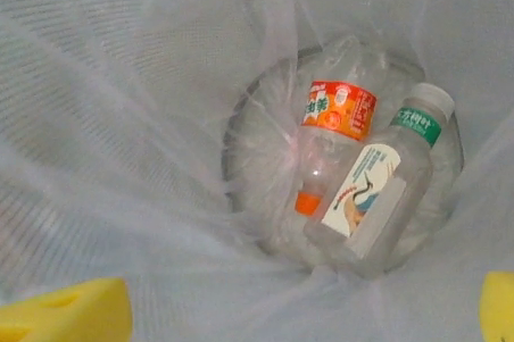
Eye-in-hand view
- From the camera's point of view, which way should the gripper move to reach the white cap at (428, 93), left or right?
- Right.
- To centre the white cap at (428, 93) in the next shot, should the wrist yaw left or right?
- Right.
